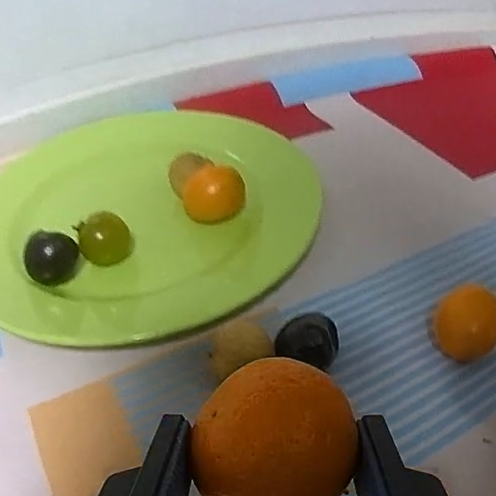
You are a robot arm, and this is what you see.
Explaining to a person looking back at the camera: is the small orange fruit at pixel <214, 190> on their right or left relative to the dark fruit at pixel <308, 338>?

right

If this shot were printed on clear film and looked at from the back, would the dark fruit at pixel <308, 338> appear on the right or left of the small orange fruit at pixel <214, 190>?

left

